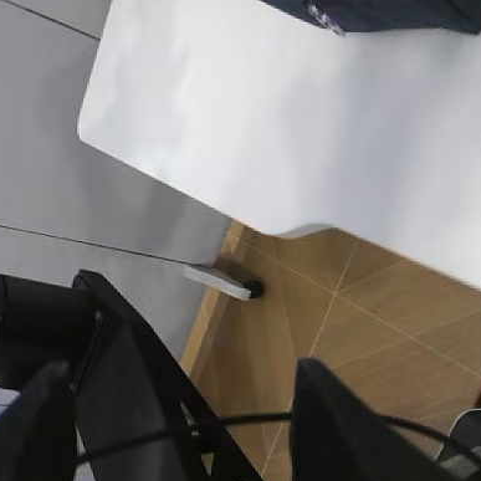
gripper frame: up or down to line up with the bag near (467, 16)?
Shift up.
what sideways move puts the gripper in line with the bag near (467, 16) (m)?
About 0.156 m to the right, I think.
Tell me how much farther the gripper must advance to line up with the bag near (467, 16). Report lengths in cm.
That'd be 24.5 cm.
